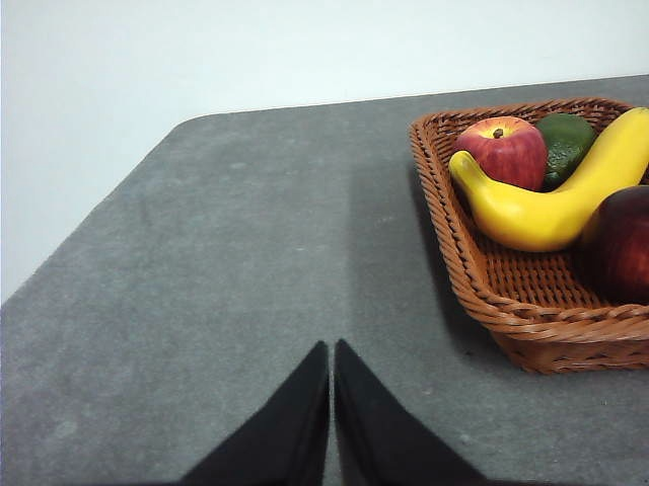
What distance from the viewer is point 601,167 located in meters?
0.33

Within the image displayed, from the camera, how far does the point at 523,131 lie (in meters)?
0.34

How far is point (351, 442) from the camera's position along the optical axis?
9.3 cm

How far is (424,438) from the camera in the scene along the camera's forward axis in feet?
0.25

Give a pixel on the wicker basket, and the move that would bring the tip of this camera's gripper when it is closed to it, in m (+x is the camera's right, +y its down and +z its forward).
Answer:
[477, 272], offset (0.071, -0.015, 0.105)

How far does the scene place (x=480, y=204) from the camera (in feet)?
0.96

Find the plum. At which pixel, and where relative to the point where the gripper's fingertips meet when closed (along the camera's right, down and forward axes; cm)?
[621,244], offset (15.8, -2.9, 13.2)

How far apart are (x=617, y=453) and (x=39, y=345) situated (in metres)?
0.34

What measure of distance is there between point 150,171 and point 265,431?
53.5 cm

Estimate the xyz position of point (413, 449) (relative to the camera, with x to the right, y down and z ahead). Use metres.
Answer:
(0.013, 0.033, 0.074)

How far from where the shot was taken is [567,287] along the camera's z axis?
29.3cm

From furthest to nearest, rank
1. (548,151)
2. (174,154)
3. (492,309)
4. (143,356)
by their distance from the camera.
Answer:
(174,154)
(548,151)
(143,356)
(492,309)

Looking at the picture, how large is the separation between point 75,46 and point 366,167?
483mm

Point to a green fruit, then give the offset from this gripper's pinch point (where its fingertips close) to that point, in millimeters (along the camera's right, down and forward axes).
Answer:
(563, 143), offset (179, -108, 238)

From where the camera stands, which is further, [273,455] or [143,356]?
[143,356]

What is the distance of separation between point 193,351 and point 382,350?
0.12 m

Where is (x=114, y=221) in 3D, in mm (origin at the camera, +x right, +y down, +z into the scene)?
(-214, -22, 453)

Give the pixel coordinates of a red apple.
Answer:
[501,151]

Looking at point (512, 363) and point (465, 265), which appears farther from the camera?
point (512, 363)

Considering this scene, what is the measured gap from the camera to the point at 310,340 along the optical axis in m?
0.29

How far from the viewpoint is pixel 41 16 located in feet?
2.11
